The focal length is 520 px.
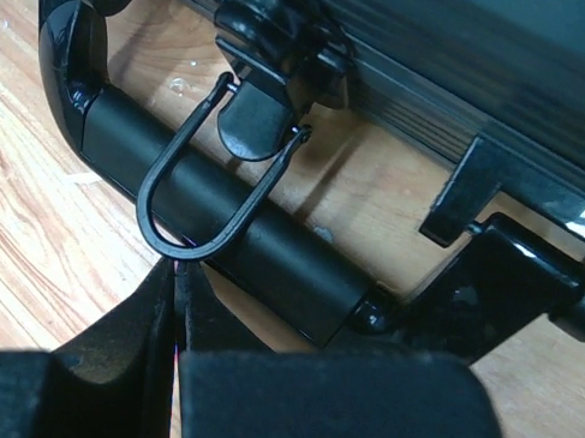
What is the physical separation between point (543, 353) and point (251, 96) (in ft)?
0.312

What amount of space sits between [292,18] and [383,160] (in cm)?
6.6

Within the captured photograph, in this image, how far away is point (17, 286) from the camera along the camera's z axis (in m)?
0.160

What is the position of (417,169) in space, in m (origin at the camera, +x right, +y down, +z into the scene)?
(0.033, -0.013, 0.147)

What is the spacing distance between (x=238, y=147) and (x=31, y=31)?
102mm

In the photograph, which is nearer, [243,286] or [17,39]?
[243,286]

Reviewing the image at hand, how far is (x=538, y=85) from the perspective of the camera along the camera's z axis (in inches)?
2.68

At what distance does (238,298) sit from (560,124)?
0.097 meters

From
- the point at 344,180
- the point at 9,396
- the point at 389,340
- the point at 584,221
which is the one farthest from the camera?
the point at 344,180

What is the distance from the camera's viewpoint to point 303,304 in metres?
0.127

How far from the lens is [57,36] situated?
0.128 m

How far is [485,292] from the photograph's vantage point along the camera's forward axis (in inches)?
4.09

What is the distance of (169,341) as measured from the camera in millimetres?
89

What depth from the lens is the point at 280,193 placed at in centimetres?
15.1

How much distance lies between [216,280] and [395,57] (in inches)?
3.39

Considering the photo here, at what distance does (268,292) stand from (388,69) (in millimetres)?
62

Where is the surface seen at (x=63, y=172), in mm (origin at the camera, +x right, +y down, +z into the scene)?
(-76, -15, 161)

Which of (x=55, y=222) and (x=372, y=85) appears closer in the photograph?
(x=372, y=85)

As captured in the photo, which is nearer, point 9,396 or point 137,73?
point 9,396

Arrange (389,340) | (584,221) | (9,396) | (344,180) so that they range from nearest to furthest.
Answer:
1. (9,396)
2. (584,221)
3. (389,340)
4. (344,180)

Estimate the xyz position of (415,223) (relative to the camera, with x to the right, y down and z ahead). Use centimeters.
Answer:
(3.2, 0.1, 14.6)

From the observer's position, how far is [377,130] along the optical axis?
0.149 meters

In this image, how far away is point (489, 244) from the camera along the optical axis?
0.100 metres
